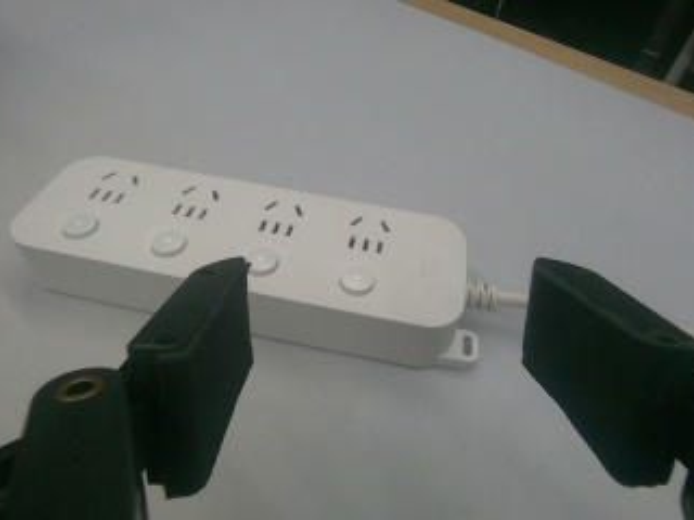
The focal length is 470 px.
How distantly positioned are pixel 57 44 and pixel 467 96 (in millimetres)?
346

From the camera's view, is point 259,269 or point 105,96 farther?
point 105,96

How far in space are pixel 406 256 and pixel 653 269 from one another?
15.7cm

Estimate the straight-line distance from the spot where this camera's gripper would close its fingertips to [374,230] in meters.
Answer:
0.112

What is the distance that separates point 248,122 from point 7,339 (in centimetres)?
20.3

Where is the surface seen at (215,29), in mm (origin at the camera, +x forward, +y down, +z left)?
(434, -215, 122)

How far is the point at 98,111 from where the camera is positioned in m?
0.327

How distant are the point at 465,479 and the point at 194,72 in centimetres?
34.8

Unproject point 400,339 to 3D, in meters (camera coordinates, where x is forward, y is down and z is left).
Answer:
(0.197, 0.033, -0.022)

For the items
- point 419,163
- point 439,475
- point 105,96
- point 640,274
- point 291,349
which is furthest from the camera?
point 105,96

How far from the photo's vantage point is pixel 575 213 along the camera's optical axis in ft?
0.973

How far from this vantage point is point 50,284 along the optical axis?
8.49 inches

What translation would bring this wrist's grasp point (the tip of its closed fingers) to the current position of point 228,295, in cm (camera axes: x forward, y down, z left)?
(-2.6, 0.0, 2.8)

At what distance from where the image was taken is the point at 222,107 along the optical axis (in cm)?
34.4

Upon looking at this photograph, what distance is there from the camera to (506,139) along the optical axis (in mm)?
346

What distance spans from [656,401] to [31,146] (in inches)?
13.65

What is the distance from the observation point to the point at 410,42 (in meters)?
0.448

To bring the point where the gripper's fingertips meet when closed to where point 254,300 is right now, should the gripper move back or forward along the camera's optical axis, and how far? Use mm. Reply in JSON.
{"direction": "forward", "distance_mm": 84}

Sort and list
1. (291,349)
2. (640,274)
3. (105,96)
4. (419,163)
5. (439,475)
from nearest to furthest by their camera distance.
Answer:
(439,475) < (291,349) < (640,274) < (419,163) < (105,96)

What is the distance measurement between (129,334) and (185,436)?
0.518ft

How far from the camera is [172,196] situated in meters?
0.227

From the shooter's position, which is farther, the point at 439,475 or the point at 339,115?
the point at 339,115

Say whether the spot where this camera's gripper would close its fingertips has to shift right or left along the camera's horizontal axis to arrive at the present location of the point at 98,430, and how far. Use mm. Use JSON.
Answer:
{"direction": "left", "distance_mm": 36}

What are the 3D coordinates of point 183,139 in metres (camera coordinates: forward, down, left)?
(0.312, -0.081, 0.110)

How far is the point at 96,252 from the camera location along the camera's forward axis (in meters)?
0.199

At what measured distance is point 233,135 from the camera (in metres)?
0.321

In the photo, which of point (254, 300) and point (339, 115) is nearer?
point (254, 300)
